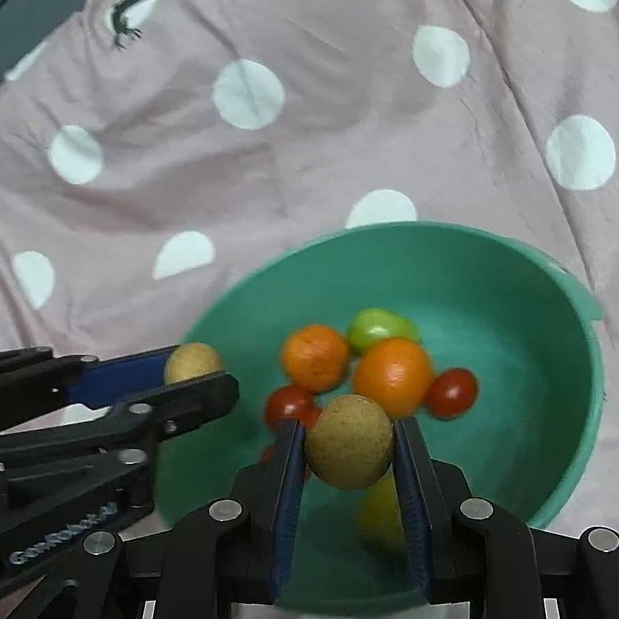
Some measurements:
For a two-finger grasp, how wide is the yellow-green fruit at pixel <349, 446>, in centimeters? 2.3 centimeters.
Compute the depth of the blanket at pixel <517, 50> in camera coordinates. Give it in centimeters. 32.1 centimeters.
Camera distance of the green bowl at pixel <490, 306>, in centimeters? 23.3 centimeters.
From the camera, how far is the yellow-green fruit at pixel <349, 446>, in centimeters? 10.6 centimeters.
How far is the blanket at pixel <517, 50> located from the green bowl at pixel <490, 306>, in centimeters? 27.4 centimeters.
